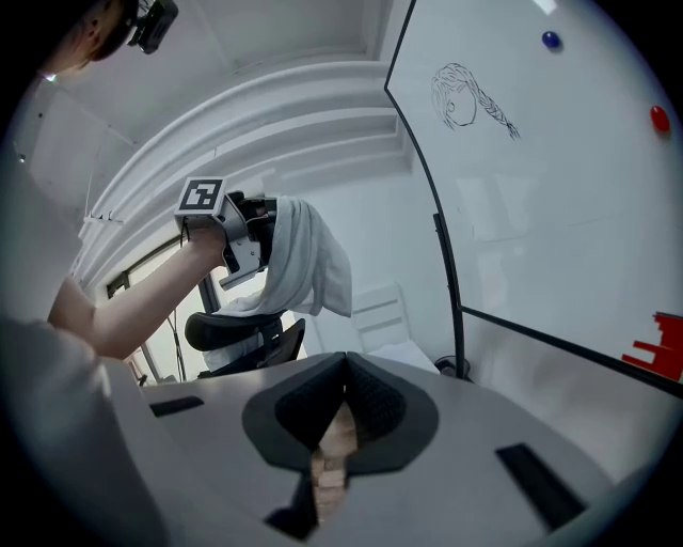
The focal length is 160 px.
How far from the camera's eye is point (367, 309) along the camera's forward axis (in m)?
1.02

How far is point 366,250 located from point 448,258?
587 millimetres

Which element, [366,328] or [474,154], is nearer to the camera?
[474,154]

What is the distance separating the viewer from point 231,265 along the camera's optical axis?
0.613 ft

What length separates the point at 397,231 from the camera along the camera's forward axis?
3.303ft

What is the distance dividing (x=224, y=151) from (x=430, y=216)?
1.48 meters

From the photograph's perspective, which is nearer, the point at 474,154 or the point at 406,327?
the point at 474,154

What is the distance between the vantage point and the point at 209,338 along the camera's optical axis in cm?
31.6

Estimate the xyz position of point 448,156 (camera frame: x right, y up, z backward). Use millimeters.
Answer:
(275, 315, -326)

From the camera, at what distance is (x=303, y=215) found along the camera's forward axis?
24.5 cm

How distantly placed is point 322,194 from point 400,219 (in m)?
0.54

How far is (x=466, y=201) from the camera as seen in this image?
1.084ft

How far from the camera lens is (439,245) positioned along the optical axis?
101.8cm

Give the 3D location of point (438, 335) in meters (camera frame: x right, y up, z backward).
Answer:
(0.685, -0.448, -1.052)

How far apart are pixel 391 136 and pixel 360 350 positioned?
1592 millimetres

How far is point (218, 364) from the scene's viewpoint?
33.4 cm

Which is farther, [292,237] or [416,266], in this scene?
[416,266]

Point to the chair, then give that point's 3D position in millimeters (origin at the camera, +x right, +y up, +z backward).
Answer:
(231,331), at (-299, -148, -358)
